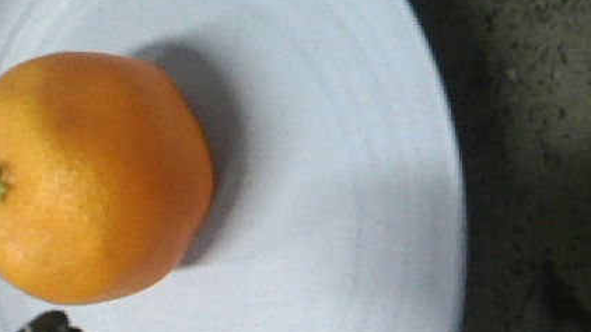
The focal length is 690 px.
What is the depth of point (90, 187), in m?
0.174
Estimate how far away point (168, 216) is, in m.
0.186
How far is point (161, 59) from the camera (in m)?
0.236
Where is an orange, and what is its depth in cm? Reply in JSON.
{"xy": [87, 170], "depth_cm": 17.4}
